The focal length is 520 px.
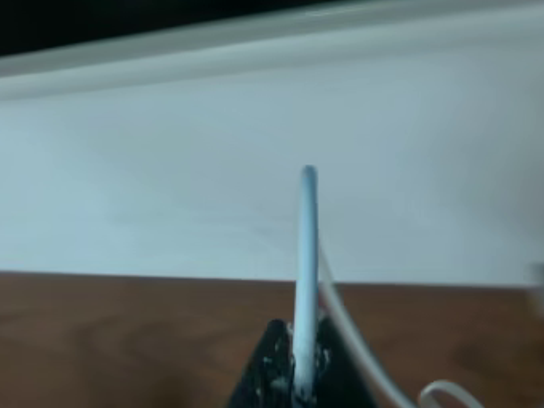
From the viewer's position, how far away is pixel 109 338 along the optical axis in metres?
0.784

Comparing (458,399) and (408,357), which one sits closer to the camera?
(458,399)

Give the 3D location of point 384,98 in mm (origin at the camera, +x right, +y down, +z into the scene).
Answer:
(99, -93, 450)

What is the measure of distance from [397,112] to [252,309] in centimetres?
38.5

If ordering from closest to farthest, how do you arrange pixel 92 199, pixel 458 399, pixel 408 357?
pixel 458 399, pixel 408 357, pixel 92 199

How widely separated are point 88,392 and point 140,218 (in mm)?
259

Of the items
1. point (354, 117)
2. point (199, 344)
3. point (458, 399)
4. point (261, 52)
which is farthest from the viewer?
point (199, 344)

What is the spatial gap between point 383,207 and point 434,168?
8.0 cm

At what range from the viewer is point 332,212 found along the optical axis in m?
0.588

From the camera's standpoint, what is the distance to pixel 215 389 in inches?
26.58

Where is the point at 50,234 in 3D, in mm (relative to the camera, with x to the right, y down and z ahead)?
(-326, 44, 777)

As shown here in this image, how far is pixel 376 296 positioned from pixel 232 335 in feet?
0.663

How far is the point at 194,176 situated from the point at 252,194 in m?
0.068

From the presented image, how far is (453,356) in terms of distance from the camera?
0.603 meters

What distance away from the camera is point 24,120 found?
585mm

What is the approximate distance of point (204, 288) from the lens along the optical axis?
2.579 ft

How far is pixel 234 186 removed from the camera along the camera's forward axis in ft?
1.938

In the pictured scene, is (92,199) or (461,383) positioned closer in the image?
(461,383)

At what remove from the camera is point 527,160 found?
0.466 m

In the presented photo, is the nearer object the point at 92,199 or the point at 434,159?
the point at 434,159

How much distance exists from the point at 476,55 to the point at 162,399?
1.842 ft

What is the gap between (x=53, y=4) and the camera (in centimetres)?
63.0

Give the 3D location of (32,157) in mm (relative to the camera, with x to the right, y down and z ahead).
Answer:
(-290, -57, 637)
